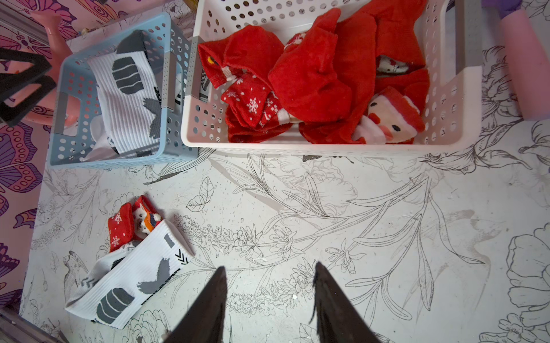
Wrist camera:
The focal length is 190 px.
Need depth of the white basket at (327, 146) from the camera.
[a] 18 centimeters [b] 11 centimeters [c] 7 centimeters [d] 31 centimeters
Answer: [a] 18 centimeters
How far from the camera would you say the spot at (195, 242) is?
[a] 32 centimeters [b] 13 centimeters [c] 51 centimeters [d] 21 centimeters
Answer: [a] 32 centimeters
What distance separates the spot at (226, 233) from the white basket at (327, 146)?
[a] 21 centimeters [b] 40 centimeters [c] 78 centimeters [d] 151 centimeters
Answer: [a] 21 centimeters
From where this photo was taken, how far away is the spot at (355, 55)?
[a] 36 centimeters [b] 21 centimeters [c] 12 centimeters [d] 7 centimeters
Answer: [b] 21 centimeters
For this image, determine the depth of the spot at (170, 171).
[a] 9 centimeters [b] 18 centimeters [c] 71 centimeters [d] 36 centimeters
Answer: [d] 36 centimeters
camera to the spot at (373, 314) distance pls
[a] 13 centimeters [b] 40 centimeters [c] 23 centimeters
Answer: [c] 23 centimeters
